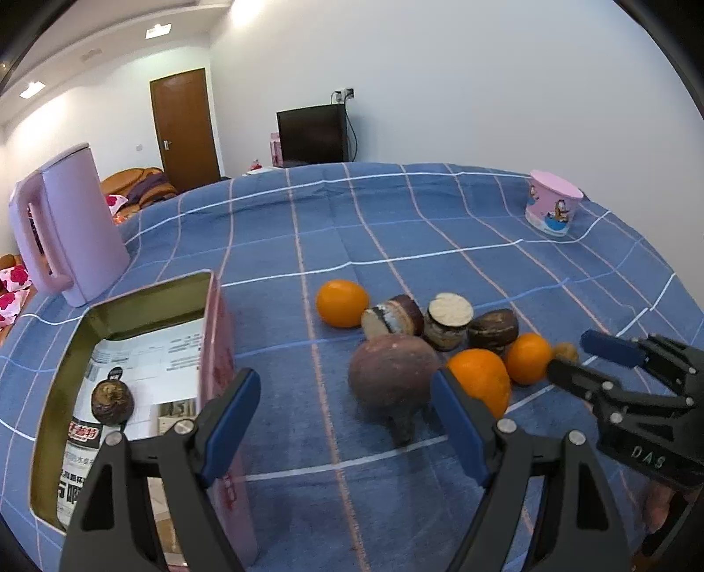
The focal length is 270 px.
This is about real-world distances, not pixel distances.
The segment joining the spot at pixel column 423, row 165 and the spot at pixel column 249, row 151 has a length of 3.052 meters.
The direct distance between the spot at pixel column 358, row 334 and the spot at pixel column 258, row 115 works out to 2.957 meters.
Measured in 3D, the distance from the spot at pixel column 336, row 419 to the spot at pixel column 157, row 141 is 4.396 meters.
